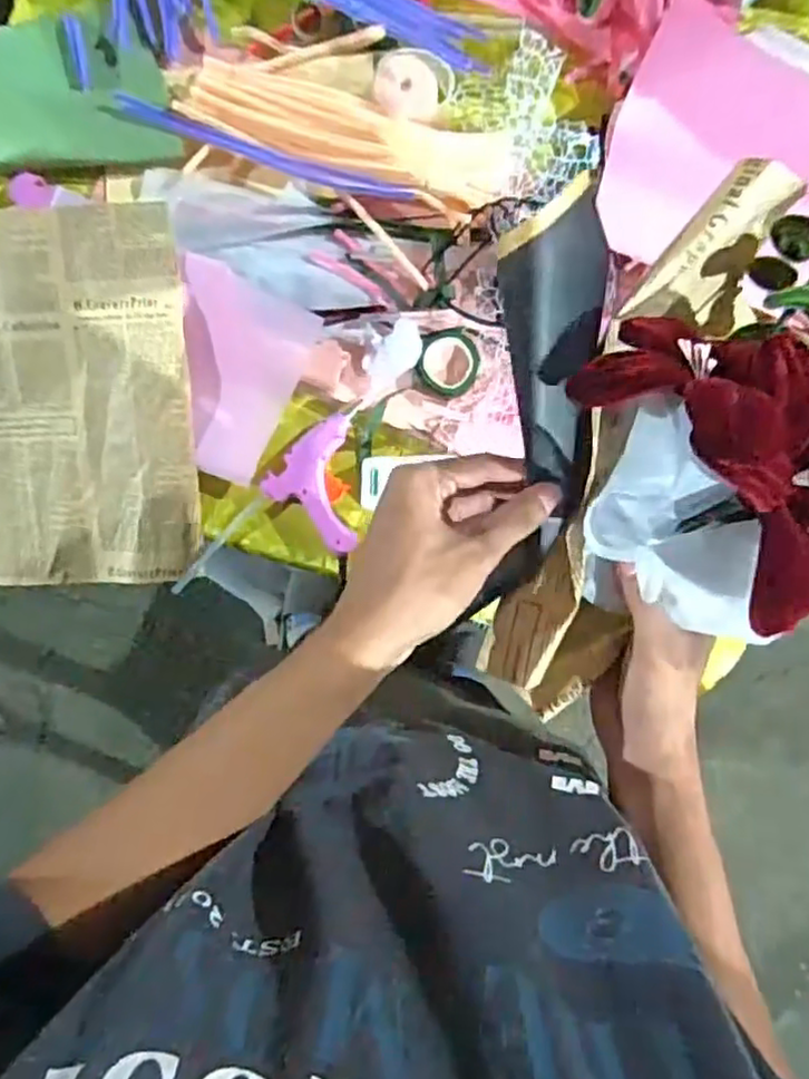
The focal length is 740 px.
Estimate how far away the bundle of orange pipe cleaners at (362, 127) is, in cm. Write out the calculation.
Opposite edges: (171, 77), (509, 182)
Physical size: about 33.0 cm
Size in pixels = sqrt((509 - 171)^2 + (182 - 77)^2) = 354 px
Depth = focal length * physical size / size in pixels = 740 * 33.0 / 354 = 69.0 cm
